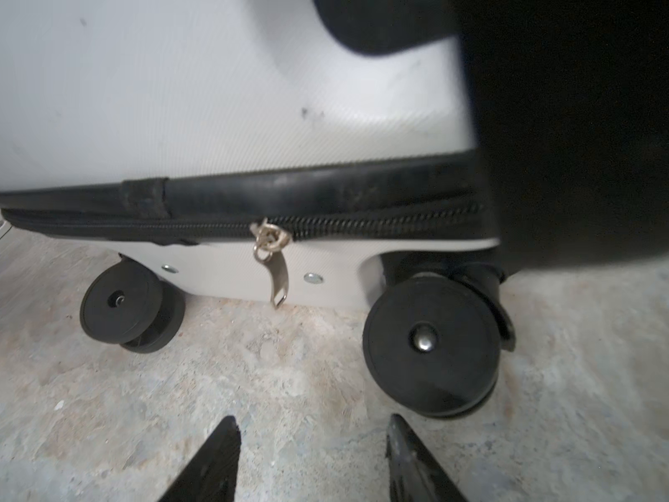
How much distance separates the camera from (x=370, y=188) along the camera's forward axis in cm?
7.9

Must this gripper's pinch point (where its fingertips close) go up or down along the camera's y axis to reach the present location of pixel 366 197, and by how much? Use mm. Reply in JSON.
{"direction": "up", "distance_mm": 70}

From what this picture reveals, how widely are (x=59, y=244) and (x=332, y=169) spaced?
1.412 ft

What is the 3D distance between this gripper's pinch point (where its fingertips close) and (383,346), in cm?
5.6

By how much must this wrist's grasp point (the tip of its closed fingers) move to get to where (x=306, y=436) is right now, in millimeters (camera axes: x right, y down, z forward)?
(-6, 44, 67)

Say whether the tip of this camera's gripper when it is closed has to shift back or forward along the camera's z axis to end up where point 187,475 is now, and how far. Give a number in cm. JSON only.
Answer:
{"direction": "back", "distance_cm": 3.0}

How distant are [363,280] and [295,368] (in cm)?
7.8

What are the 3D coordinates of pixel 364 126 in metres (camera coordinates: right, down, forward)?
(0.007, -0.028, 0.071)

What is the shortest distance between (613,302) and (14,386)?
1.518 feet

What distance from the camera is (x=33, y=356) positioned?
24.1cm

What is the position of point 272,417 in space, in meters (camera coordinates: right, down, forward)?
(-0.039, 0.097, 0.166)

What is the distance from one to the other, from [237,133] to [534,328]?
0.570 feet

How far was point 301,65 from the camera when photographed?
0.216 feet

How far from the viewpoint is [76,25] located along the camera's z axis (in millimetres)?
67

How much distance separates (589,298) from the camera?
16.5cm

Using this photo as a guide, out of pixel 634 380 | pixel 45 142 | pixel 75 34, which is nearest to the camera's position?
pixel 75 34

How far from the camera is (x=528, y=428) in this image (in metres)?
0.140

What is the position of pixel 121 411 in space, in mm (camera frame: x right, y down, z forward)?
(-162, 114, 191)

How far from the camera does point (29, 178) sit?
0.374 ft

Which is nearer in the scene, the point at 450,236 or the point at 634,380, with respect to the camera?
the point at 450,236

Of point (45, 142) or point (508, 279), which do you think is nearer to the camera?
point (45, 142)

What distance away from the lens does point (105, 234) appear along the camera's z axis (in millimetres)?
121

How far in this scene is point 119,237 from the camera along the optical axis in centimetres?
12.2

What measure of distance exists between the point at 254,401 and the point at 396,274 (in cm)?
11.8

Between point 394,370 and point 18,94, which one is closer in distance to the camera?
point 18,94

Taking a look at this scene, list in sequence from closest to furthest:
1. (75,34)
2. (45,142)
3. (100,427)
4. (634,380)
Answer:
1. (75,34)
2. (45,142)
3. (634,380)
4. (100,427)

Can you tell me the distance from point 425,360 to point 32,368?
0.353m
